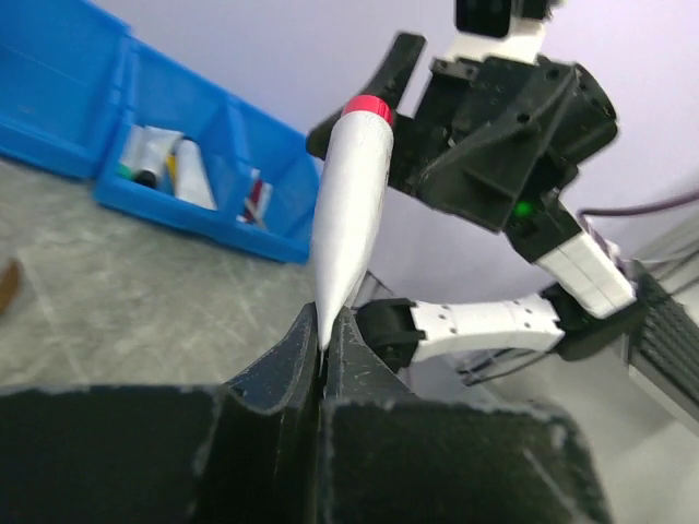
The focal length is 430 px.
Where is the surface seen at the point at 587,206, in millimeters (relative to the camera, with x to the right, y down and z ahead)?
(402, -97, 714)

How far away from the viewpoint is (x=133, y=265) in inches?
19.20

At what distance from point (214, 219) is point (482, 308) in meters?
0.36

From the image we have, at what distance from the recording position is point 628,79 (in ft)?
2.04

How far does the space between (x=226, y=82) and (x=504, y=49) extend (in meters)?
0.61

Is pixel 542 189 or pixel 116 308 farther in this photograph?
pixel 116 308

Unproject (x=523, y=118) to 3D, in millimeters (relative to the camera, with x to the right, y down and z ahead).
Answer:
(96, -80, 231)

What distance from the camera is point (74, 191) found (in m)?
0.49

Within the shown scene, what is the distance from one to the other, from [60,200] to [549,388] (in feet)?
3.10

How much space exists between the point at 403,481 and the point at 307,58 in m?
0.77

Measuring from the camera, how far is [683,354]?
2.111 ft

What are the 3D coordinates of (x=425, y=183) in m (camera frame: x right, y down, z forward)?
(0.036, -0.038, 0.200)

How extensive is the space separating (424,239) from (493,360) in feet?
0.89

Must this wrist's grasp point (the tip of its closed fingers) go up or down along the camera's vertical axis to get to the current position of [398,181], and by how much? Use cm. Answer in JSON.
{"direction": "up", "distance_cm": 7.5}

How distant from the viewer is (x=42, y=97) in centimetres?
54.0

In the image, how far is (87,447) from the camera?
0.03 m

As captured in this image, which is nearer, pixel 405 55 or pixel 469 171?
pixel 469 171

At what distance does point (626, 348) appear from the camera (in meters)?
0.57

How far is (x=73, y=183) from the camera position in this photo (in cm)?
49.9

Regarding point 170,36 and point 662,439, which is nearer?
point 170,36

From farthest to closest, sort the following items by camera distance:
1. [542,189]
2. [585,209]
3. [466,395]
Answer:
[466,395]
[585,209]
[542,189]

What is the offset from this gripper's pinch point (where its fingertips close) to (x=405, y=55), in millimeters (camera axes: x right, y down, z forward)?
(44, -155, 129)

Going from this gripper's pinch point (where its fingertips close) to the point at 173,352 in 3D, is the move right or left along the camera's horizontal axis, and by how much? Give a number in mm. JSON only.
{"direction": "left", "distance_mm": 181}

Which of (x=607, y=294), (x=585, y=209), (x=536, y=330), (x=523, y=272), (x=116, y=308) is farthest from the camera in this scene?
(x=523, y=272)

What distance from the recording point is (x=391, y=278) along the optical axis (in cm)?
84.8

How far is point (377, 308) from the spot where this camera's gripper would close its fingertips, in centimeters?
37.5

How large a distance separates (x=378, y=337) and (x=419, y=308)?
0.07m
